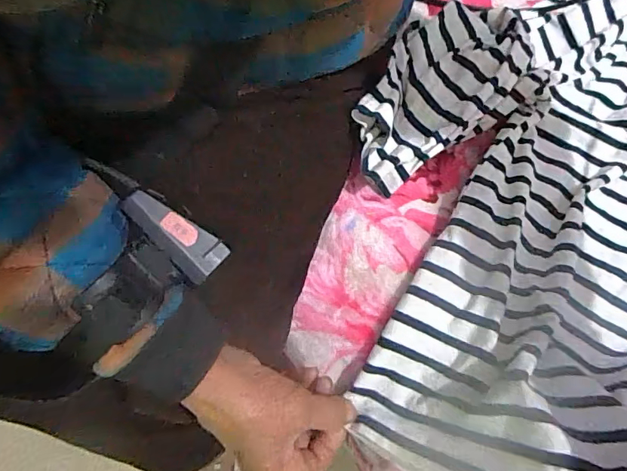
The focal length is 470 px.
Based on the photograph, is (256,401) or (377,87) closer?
(256,401)

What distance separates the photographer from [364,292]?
368mm

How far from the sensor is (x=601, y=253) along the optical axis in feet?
1.184

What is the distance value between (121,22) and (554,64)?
1.173ft

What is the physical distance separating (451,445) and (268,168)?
0.225m

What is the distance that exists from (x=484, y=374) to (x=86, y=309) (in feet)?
0.809

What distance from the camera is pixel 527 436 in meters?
0.263

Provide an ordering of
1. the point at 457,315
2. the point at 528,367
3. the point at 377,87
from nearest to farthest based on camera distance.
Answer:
the point at 528,367
the point at 457,315
the point at 377,87

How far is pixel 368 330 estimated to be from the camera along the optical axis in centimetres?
36.1

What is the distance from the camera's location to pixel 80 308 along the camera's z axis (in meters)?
0.263

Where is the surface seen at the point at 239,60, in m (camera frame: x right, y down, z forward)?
(-0.043, -0.105, 0.282)

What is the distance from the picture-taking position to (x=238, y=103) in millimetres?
313

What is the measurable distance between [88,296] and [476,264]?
0.253 m

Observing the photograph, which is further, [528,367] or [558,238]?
[558,238]

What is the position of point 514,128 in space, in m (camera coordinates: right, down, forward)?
(0.167, -0.088, 0.377)

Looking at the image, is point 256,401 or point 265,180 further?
point 265,180

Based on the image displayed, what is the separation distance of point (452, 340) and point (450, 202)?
122mm

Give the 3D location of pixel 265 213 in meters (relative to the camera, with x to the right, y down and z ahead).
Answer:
(-0.035, -0.017, 0.358)

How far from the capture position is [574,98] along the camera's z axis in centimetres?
39.8

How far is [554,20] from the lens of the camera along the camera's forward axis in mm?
426

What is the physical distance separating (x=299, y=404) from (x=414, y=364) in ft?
0.288

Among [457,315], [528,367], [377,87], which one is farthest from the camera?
[377,87]

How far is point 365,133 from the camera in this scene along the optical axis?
36.7 cm
